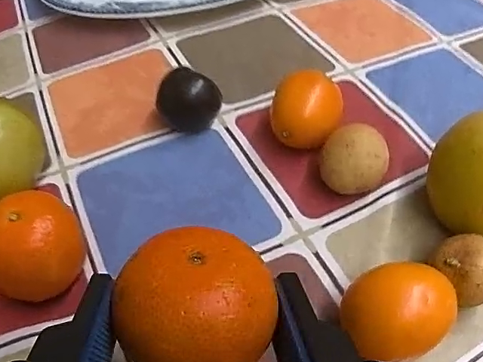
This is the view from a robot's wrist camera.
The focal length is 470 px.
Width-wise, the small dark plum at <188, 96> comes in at 28 millimeters.
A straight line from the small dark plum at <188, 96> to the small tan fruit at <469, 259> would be 129 millimeters long.
